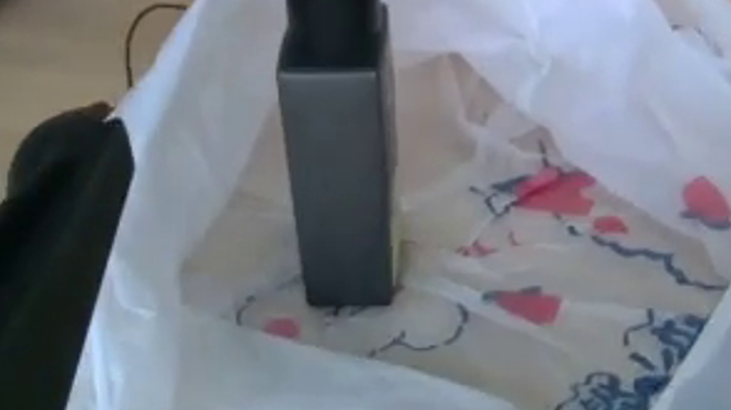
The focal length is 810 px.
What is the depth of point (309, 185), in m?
0.286
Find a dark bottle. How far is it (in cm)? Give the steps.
Location: (336, 113)
Opposite edges: (282, 110), (391, 102)
Size in the image = √((391 - 282)² + (110 - 102)²) = 109 px
Real size ≈ 3.6 cm
Distance = focal length × real size / size in the image = 810 × 3.6 / 109 = 26.8 cm
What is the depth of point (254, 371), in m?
0.281
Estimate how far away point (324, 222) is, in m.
0.294
